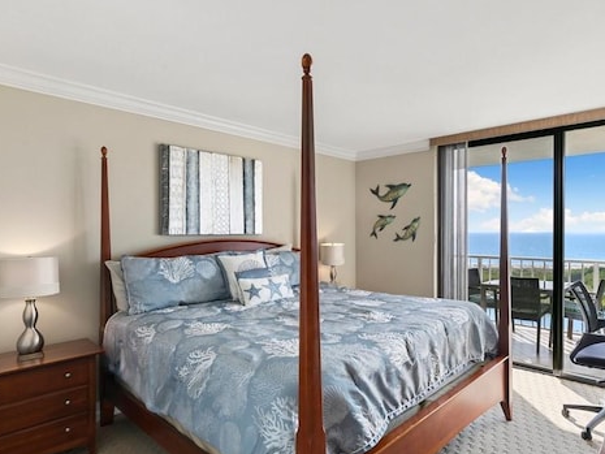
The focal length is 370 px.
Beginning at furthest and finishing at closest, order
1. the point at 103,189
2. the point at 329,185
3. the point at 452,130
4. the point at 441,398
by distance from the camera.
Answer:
the point at 329,185, the point at 452,130, the point at 103,189, the point at 441,398

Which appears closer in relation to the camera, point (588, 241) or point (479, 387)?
point (479, 387)

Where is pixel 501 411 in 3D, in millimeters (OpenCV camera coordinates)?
(1572, 1457, 2677)

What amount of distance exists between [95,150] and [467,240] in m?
3.61

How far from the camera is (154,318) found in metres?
2.52

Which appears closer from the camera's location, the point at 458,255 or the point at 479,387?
the point at 479,387

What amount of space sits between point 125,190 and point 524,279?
3897mm

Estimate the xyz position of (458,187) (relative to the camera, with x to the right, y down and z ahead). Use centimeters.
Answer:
(178, -44, 397)

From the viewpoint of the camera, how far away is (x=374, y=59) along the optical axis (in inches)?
89.2

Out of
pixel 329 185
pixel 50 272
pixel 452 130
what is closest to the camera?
pixel 50 272

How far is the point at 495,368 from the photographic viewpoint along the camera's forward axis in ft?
7.74

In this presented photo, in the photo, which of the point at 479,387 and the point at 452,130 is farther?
the point at 452,130

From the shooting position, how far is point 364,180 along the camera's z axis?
4.93 metres

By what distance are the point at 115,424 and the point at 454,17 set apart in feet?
11.3

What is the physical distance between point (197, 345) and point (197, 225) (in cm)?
166

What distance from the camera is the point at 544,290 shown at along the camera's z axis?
3.64 metres

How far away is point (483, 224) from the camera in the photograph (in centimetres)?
416

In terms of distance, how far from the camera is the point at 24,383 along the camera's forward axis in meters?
2.22

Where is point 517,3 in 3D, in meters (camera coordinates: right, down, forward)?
(1.01, -1.05, 1.63)

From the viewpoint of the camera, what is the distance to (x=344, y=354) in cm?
167

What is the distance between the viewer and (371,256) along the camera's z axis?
15.8 feet

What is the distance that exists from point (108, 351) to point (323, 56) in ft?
8.02

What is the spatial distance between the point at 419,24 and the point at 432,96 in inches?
43.6
